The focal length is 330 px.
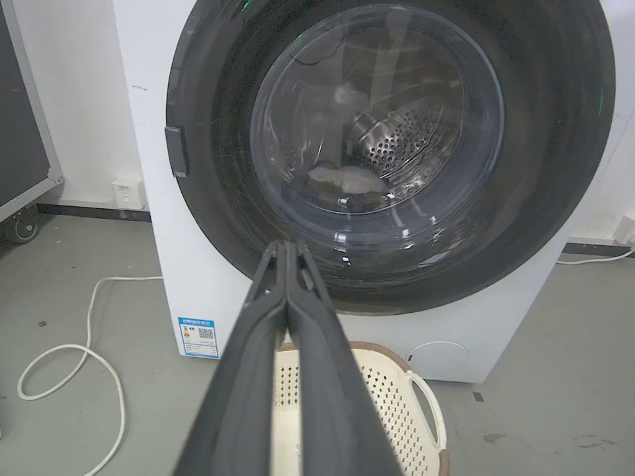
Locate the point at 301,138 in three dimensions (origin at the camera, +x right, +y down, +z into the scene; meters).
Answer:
(-0.023, -0.137, 0.442)

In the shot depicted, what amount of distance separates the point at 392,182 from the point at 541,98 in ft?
0.631

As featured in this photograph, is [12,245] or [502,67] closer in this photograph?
[502,67]

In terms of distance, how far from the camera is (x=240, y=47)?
334mm

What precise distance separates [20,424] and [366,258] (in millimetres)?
678

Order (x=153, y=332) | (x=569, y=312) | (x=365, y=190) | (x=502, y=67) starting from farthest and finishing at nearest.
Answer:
(x=569, y=312) > (x=153, y=332) > (x=365, y=190) > (x=502, y=67)

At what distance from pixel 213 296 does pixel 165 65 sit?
0.361 metres

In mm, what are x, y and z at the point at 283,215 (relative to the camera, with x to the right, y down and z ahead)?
(-51, -33, 473)

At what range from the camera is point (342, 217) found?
496 millimetres

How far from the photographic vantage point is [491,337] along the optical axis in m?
0.587

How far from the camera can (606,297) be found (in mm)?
964

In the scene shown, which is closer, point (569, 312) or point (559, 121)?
point (559, 121)

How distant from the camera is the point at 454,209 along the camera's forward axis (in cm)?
45.2

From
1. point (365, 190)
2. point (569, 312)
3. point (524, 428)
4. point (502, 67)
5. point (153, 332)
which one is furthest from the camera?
point (569, 312)

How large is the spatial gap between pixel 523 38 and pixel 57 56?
3.689 ft

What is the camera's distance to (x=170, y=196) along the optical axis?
0.445 metres

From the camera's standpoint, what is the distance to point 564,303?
0.926m

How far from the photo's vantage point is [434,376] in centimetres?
65.3

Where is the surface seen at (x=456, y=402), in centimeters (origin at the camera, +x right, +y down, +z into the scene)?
(27.2, 32.4, 65.8)

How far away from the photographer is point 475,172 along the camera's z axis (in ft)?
1.440

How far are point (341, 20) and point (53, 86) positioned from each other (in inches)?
39.49

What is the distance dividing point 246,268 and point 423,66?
13.63 inches

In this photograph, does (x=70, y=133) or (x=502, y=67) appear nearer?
(x=502, y=67)
